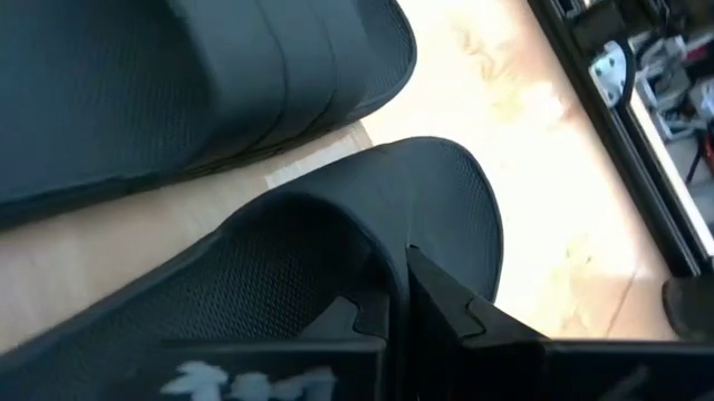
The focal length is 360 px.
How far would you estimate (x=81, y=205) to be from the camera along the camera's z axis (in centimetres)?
10.4

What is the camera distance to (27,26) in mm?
101

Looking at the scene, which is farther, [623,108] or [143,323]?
[623,108]

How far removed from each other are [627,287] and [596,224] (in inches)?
2.69

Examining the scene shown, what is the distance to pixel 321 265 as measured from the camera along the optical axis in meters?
0.13

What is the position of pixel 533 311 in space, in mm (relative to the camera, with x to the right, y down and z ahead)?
(124, 77, 255)

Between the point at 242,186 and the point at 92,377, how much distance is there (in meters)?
0.07

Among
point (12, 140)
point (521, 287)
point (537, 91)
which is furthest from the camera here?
point (537, 91)

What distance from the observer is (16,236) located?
9.8 cm

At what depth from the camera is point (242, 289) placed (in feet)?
0.39

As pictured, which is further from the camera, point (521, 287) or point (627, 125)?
point (627, 125)

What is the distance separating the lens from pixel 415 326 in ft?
0.27

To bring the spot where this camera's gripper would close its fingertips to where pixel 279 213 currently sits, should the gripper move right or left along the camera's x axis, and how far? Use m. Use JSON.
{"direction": "left", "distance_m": 0.038}

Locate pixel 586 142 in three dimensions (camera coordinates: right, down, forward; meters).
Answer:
(0.219, -0.059, 0.345)

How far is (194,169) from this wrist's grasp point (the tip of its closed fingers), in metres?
0.07

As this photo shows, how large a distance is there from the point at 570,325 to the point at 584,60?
0.832ft

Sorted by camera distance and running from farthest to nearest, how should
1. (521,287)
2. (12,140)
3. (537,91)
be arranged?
(537,91), (521,287), (12,140)

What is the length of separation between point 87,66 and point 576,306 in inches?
13.02

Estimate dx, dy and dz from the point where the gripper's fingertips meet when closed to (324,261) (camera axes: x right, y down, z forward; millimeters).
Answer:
(-23, 2, 21)

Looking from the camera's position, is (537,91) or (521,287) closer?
(521,287)

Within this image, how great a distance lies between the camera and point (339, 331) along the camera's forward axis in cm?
6.0

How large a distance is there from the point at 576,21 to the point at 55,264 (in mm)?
447

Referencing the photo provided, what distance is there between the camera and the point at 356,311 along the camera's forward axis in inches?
2.64

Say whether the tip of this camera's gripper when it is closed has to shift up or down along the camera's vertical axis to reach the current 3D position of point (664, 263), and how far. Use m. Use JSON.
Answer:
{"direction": "down", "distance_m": 0.045}

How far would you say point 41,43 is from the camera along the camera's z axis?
0.10 meters

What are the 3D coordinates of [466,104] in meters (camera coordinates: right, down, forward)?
(0.078, -0.072, 0.260)
